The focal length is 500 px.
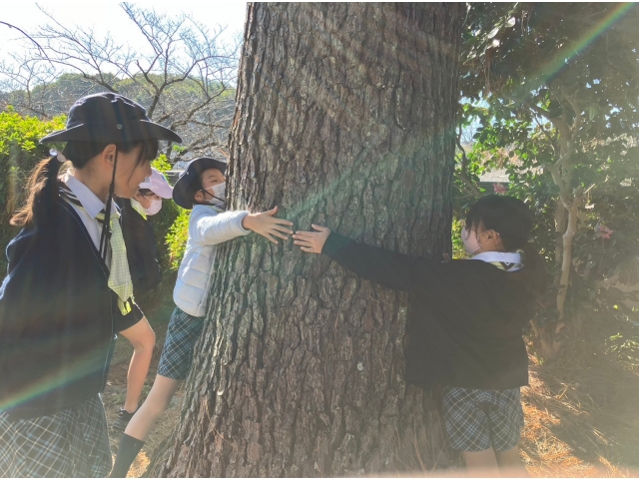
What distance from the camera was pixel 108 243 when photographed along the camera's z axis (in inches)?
64.9

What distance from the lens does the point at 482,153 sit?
480cm

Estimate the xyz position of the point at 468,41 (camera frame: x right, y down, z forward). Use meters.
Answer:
(1.02, -1.36, 3.45)

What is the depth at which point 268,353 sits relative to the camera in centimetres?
191

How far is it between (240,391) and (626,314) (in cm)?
355

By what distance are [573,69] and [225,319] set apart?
2.93m

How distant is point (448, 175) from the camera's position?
7.08 ft

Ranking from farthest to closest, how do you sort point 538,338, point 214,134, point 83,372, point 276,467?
point 214,134, point 538,338, point 276,467, point 83,372

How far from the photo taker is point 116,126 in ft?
5.27

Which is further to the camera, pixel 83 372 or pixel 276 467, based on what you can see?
pixel 276 467

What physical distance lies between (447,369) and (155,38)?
9.61 meters

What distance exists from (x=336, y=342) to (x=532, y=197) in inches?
120

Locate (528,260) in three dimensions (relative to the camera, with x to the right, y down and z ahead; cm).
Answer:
(88, 9, 211)

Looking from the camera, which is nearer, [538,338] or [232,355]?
[232,355]

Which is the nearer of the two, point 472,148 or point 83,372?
point 83,372

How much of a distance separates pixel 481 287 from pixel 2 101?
11.6 m

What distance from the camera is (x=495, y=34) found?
10.3 feet

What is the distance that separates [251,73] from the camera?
2025mm

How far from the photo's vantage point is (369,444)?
1.92 metres

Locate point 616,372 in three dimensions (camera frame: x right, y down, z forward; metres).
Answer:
(2.48, 1.11, 4.18)

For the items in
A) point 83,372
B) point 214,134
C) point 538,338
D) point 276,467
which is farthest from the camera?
point 214,134

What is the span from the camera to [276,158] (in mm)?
1932

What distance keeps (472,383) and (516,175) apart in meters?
2.90
